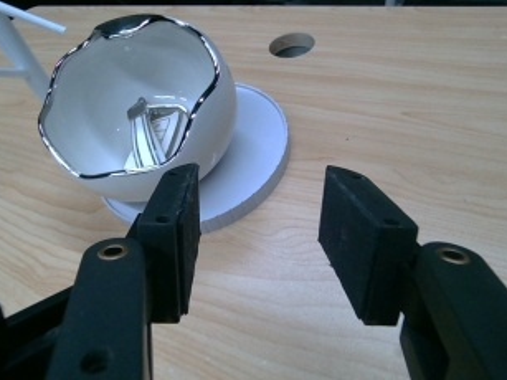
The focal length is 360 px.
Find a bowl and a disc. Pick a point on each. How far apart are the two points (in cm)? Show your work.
Bowl: at (96, 99), depth ≈ 29.2 cm
Disc: at (258, 146), depth ≈ 28.6 cm
Difference in the image plane ≈ 13.7 cm
Depth difference = 29.2 - 28.6 = 0.6 cm
Distance = √(difference in the image plane² + depth difference²) = √(13.7² + 0.6²) = 13.7 cm
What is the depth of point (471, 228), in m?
0.220
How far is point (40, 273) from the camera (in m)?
0.274
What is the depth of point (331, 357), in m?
0.193
